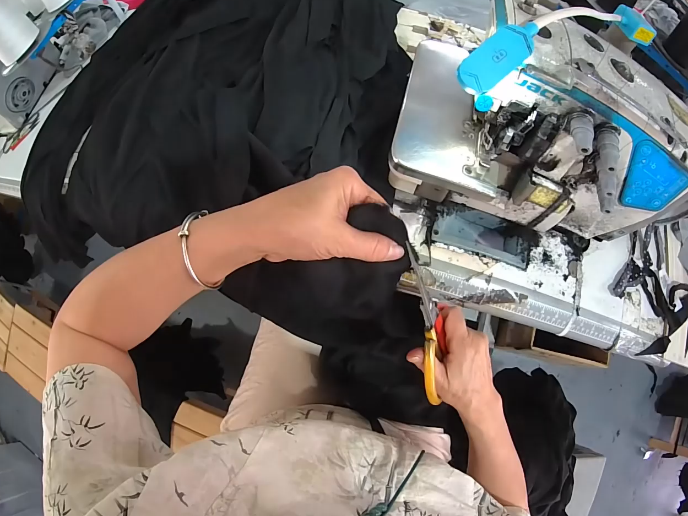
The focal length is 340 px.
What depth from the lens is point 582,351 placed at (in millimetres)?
772

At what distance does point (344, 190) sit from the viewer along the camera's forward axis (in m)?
0.23

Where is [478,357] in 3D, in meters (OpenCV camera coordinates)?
(0.136, 0.097, 0.309)

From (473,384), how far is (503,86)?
28.9 centimetres

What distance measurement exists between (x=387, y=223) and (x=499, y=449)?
28.7 cm

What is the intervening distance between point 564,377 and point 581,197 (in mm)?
1152

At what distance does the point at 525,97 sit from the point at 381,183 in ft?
0.69

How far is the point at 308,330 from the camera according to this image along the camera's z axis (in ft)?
1.71

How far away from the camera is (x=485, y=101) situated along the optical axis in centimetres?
26.6

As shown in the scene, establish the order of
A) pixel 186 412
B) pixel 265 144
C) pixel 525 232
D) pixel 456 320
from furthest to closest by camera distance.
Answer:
pixel 186 412
pixel 525 232
pixel 265 144
pixel 456 320

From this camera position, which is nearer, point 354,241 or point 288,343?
point 354,241

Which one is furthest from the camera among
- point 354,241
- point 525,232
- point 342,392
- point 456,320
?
point 342,392

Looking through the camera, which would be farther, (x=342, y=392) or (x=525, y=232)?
(x=342, y=392)

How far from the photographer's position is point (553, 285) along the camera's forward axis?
1.296 feet

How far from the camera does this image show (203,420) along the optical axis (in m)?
0.60

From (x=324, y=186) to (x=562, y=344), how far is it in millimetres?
883

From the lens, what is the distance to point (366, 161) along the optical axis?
16.30 inches

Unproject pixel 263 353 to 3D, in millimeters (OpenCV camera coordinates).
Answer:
(-131, 154, 520)

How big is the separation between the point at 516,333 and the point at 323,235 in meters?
0.88

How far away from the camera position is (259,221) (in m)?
0.22

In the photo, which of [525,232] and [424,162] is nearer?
[424,162]

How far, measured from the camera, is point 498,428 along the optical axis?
0.31 metres

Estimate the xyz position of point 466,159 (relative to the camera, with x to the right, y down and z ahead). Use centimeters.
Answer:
(12.6, -10.5, 32.4)
